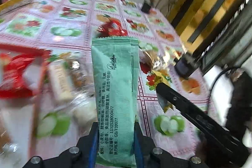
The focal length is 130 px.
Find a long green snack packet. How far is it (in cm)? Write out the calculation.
Pixel: (116, 81)
Edges: (96, 102), (136, 102)
Size in pixels = 136 - 96 = 40 px
Actual size ≈ 3.7 cm
Distance from the camera = focal length · actual size / size in pixels = 130 · 3.7 / 40 = 12.0 cm
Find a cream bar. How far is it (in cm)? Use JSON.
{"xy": [59, 81], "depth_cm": 20.6}
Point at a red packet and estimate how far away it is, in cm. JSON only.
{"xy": [13, 75], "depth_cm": 14.2}
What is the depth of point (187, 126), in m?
0.259
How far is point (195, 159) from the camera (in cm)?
6.6
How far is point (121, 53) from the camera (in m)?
0.121
